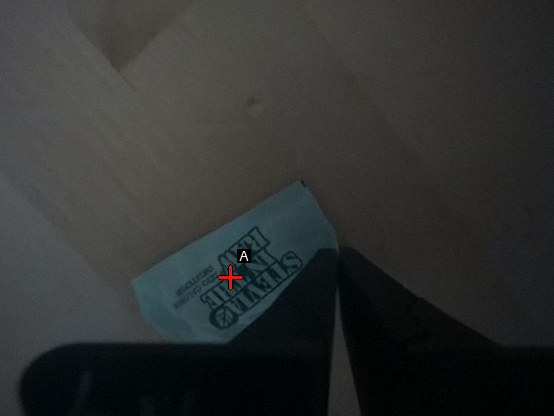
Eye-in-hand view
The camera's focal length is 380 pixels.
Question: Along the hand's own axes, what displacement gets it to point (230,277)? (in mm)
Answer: left by 32 millimeters, down by 1 millimeter and back by 2 millimeters

